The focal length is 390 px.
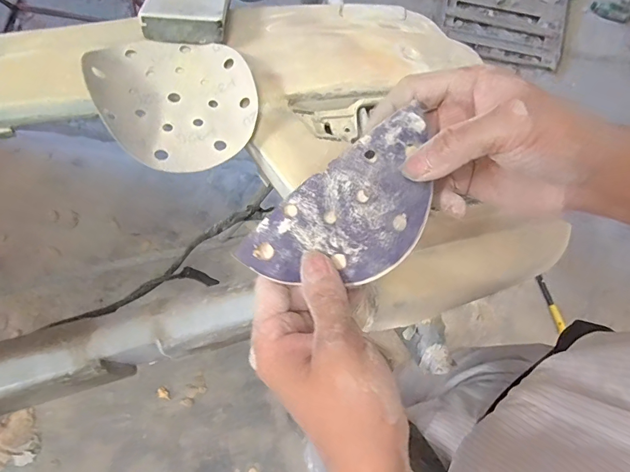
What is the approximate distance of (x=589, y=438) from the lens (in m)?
0.264

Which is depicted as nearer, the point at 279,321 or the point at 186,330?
the point at 279,321

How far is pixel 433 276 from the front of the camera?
345mm

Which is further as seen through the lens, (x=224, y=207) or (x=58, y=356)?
(x=224, y=207)

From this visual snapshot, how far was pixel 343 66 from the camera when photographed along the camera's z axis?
0.395 metres

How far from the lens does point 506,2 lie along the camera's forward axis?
165.9 centimetres

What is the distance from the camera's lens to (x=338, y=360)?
0.644 feet

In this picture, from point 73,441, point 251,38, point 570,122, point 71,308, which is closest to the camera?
point 570,122

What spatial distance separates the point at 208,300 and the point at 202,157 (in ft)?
0.370

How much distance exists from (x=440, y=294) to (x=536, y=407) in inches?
4.59

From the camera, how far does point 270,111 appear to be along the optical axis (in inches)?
13.87

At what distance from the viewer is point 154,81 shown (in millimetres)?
333

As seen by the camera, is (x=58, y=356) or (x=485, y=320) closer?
(x=58, y=356)

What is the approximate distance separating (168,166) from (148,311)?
0.110 meters

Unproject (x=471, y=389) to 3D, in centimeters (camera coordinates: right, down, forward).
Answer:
(19.1, 18.8, 48.1)

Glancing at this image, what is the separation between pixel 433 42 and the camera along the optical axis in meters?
0.478

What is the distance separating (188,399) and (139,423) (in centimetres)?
15.6

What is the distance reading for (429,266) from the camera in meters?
0.338

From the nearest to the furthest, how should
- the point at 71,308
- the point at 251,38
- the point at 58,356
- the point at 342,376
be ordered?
the point at 342,376, the point at 58,356, the point at 251,38, the point at 71,308

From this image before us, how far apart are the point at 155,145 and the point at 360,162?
0.168m

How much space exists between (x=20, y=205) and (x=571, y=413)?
1709mm

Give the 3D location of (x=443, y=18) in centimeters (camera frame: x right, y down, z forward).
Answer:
(53.9, -91.2, 164.4)

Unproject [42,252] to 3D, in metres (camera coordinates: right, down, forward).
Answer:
(-0.936, 0.056, 1.350)
